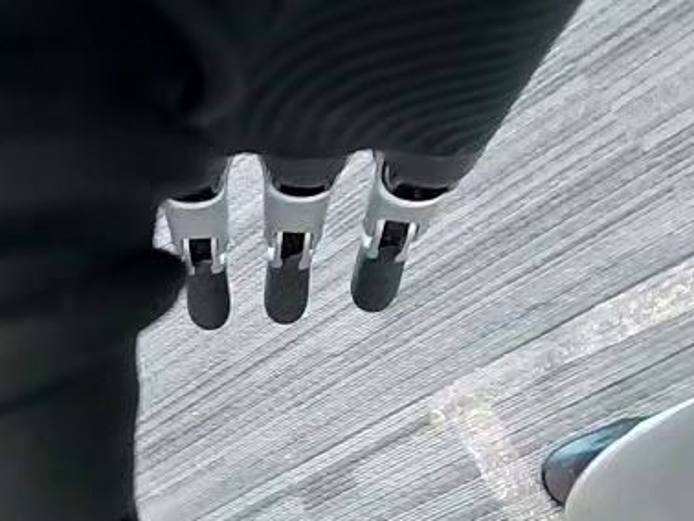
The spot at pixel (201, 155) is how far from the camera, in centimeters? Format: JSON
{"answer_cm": 6.1}
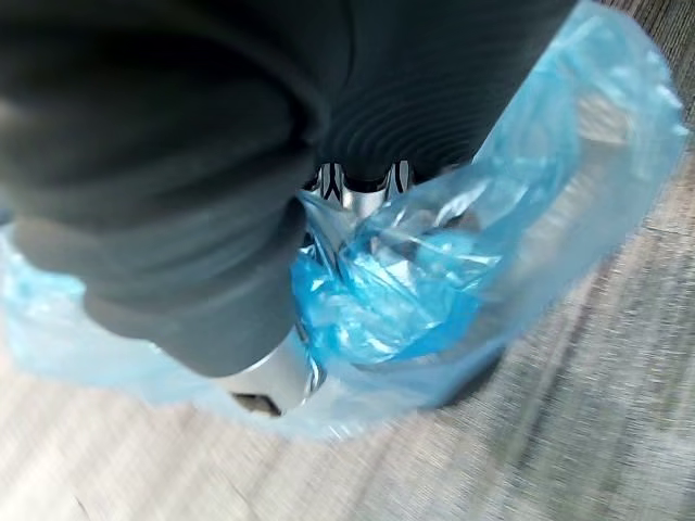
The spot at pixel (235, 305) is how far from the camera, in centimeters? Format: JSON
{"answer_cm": 7.5}
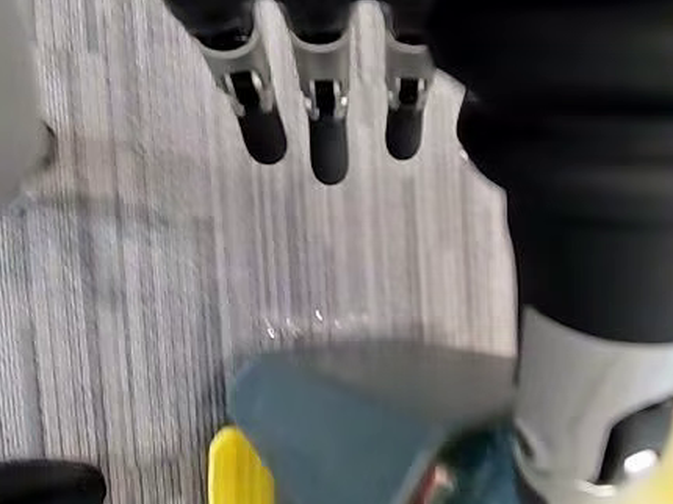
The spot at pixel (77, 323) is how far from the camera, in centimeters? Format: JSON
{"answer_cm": 52.8}
